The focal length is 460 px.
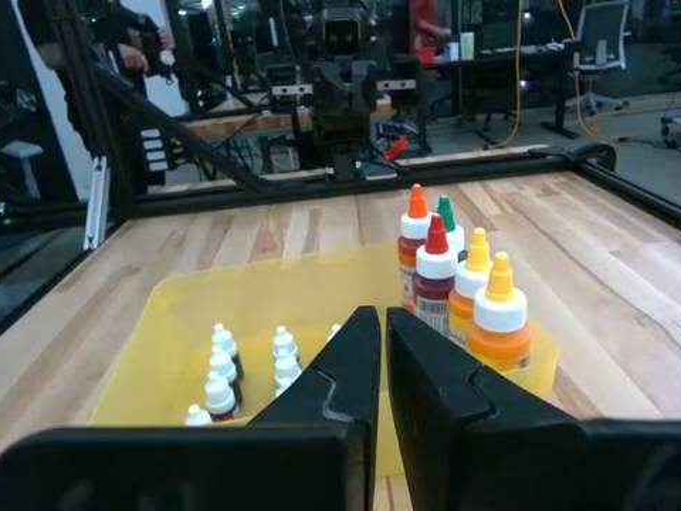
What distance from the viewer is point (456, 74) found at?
4.312 meters

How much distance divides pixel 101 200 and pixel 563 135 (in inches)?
174.12

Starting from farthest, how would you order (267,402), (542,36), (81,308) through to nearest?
(542,36), (81,308), (267,402)

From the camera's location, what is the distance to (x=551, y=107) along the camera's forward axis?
4.588 meters

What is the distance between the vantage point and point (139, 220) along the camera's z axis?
752mm

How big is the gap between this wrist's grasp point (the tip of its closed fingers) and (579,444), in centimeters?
7.4

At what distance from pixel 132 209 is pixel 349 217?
1.197 feet

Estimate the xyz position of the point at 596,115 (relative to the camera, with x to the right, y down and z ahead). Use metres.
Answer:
(2.668, -1.455, 4.746)

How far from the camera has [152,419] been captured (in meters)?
0.314

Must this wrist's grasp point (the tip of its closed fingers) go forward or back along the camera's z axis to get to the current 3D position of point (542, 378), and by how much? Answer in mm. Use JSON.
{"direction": "forward", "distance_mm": 143}

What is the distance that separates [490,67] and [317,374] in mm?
4793

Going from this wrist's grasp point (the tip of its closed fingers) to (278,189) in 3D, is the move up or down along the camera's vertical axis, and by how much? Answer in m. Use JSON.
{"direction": "up", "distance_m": 0.126}

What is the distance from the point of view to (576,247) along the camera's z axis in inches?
19.63

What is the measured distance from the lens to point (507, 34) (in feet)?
13.138

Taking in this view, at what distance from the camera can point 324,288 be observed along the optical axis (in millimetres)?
405

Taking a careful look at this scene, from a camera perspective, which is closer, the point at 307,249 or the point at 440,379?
the point at 440,379

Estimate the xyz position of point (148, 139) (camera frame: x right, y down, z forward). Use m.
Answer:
(-0.344, -0.207, 0.829)

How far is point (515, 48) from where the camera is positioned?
4.033 metres

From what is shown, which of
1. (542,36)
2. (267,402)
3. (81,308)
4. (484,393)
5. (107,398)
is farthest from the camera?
(542,36)

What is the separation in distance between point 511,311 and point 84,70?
68.8 cm

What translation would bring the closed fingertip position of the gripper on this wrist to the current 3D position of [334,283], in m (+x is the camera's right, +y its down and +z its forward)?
(-0.017, 0.006, 0.295)

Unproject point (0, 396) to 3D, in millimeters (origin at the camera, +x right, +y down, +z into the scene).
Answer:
(-274, 114, 372)

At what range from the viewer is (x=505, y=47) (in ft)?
13.261

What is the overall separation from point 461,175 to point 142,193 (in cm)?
54.0

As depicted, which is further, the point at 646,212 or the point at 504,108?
the point at 504,108

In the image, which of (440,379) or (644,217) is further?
(644,217)

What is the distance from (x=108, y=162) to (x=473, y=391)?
0.766m
